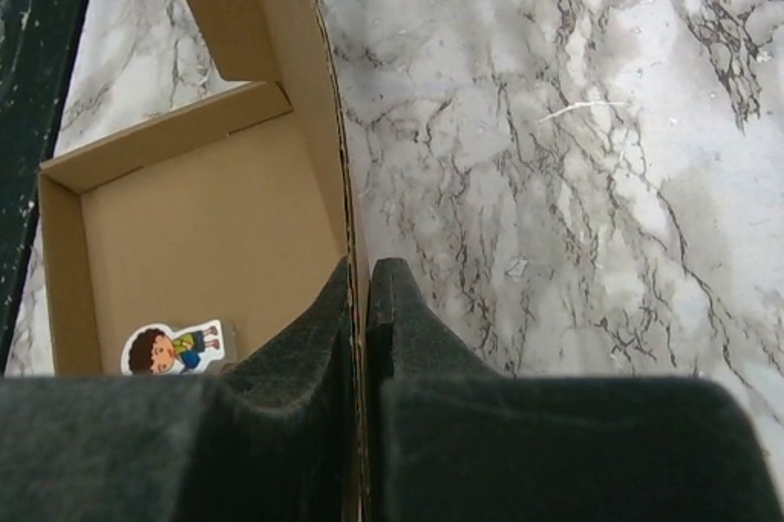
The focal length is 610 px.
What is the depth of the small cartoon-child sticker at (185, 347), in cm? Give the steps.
Physical size ≈ 4.8 cm
Edges: (123, 351), (224, 345)
Apparent size = √((224 − 123)² + (351 − 345)²) = 101 px
Depth = focal length × physical size ÷ apparent size = 610 × 4.8 ÷ 101 = 29.0 cm
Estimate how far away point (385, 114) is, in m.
0.313
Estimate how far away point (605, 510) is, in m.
0.030
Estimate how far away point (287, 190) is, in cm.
30.8
